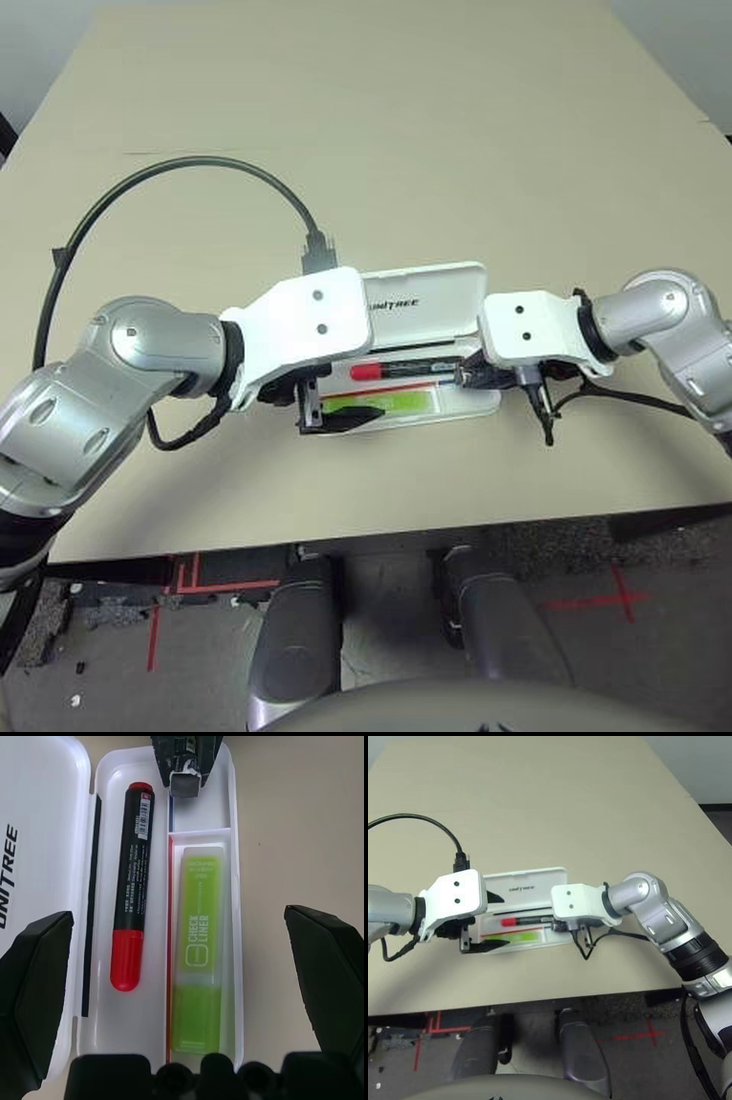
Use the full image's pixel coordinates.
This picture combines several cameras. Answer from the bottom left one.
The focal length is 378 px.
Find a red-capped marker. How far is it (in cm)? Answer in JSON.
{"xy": [132, 883], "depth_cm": 21.5}
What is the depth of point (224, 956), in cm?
20.4
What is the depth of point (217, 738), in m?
0.191
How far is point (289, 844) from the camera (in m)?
0.218
